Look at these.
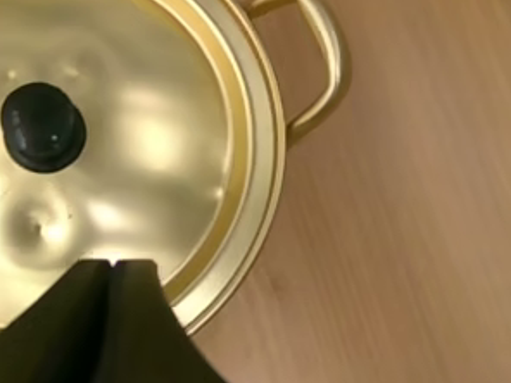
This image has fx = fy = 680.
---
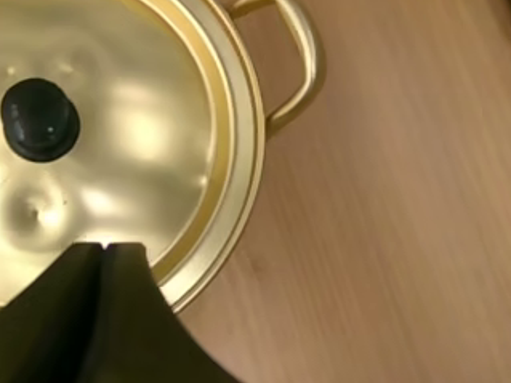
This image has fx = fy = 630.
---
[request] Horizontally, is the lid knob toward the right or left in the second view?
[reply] left
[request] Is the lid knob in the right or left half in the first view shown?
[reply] left
